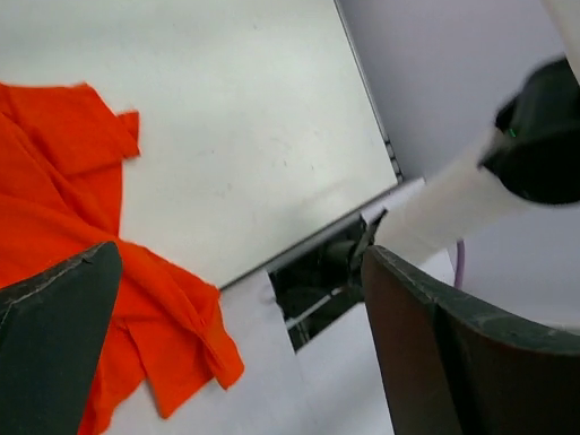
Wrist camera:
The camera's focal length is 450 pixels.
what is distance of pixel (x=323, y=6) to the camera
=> 713mm
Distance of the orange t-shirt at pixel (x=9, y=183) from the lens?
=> 370mm
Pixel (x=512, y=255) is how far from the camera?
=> 771mm
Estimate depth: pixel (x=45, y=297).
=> 97mm
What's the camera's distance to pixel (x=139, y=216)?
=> 471mm
